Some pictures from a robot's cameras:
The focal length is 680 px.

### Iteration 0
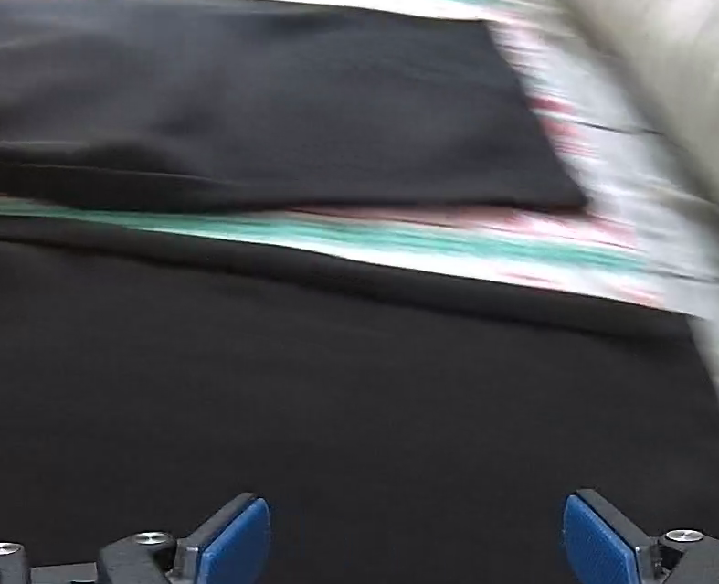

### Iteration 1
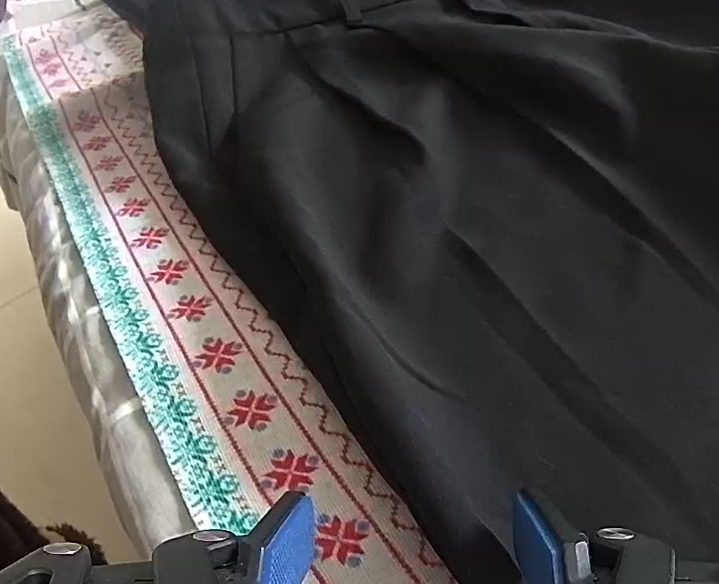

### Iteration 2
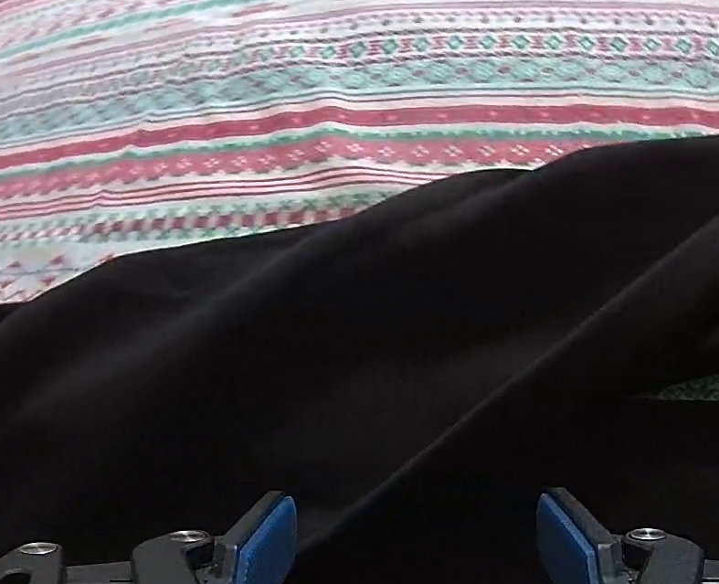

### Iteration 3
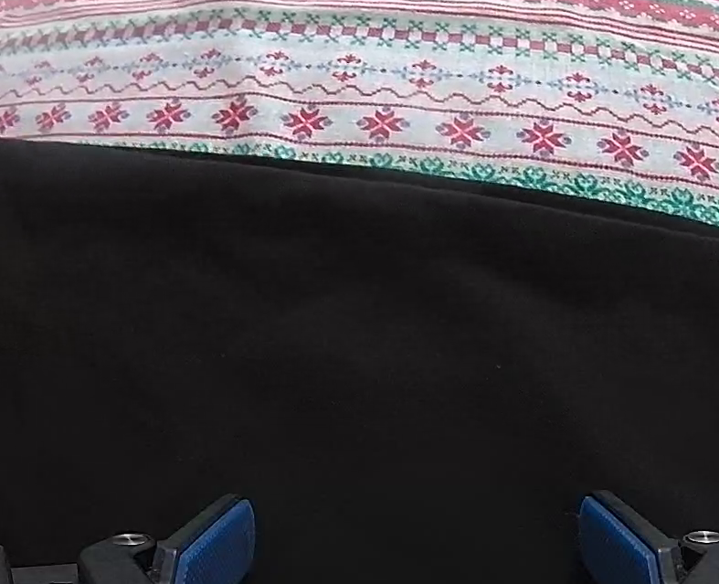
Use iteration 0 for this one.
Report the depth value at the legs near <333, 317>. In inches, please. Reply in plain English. 10.5 in, roughly.
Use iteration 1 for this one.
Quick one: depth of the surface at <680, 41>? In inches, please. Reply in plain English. I'd say 12.4 in.
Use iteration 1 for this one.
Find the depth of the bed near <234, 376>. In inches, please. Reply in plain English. Roughly 8.8 in from the viewpoint.
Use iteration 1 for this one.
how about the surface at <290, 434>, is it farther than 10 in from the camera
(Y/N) N
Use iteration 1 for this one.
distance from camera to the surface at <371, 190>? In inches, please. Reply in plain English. About 10.4 in from the camera.
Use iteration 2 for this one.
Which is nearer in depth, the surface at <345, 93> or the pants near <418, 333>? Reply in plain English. The pants near <418, 333>, I think.
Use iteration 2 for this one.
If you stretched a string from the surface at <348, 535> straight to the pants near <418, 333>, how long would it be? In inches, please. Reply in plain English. Straight line: 2.1 in.
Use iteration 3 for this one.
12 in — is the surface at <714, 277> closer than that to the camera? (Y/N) Y
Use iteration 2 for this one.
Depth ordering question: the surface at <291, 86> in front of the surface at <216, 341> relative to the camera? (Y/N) N
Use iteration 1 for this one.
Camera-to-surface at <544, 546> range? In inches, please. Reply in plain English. The depth is 3.9 in.
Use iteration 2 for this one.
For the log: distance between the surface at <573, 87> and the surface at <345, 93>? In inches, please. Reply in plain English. My estimate is 4.2 in.
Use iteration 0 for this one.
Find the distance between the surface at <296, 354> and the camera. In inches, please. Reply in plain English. It's roughly 9.9 in from the lens.
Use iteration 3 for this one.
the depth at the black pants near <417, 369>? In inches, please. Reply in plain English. Approximately 6.7 in.
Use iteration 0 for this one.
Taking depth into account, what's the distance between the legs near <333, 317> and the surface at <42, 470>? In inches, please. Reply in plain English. Around 4.8 in, point to point.
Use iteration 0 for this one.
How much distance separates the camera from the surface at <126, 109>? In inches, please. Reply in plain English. It's 13.2 in away.
